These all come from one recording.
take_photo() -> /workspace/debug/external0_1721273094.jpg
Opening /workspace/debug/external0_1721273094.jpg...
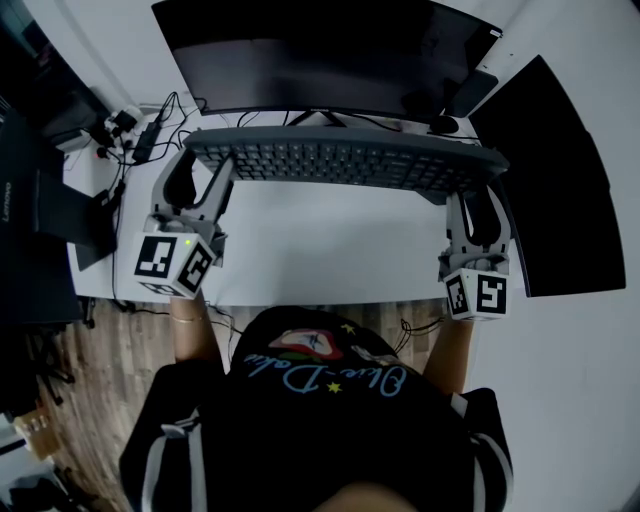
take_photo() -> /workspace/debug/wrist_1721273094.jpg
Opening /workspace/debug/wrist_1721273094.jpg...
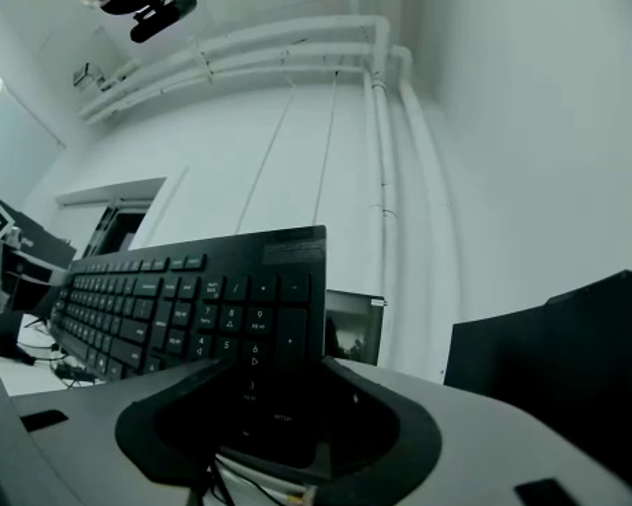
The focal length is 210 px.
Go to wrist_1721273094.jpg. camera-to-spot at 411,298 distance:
61 centimeters
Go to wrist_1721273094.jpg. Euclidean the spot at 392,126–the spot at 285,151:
58 centimeters
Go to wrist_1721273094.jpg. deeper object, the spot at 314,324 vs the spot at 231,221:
the spot at 231,221
